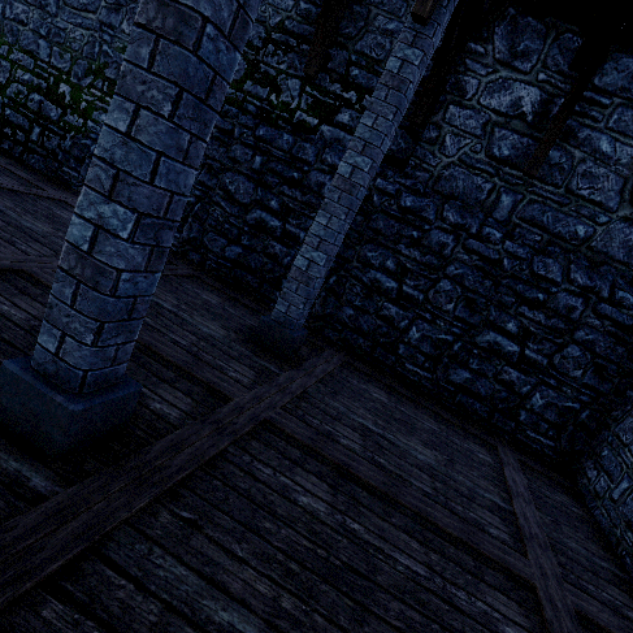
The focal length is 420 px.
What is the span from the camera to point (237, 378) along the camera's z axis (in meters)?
4.36

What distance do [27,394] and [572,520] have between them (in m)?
5.66

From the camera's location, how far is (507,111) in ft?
22.0

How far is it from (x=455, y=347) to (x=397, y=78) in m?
3.96

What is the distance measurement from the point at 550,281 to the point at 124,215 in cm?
627

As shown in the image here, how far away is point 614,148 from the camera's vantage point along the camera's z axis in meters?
6.28

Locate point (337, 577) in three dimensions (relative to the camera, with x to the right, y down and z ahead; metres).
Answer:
(0.13, 1.59, 2.41)

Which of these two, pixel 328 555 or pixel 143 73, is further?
pixel 328 555

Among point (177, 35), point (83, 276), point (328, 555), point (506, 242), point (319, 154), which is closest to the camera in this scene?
point (177, 35)

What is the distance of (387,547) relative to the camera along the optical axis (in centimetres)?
285

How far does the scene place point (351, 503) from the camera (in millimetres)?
3167

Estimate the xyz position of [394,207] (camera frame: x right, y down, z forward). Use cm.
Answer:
(131, -179, 701)

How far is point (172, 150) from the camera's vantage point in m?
2.14

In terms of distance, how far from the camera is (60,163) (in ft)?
31.6

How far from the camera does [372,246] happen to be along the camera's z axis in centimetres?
711

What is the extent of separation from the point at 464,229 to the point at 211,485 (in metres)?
5.73

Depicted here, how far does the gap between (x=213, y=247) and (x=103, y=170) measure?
5.86 m

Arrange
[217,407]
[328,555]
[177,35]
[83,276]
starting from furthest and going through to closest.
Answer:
[217,407] > [328,555] > [83,276] > [177,35]

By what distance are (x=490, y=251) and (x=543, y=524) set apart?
4.04m

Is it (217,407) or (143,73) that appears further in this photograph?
(217,407)

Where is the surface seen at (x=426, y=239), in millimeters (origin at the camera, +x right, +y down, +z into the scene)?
(1832, -1242, 6870)

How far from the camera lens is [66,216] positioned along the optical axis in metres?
7.28

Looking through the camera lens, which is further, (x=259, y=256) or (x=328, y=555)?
(x=259, y=256)
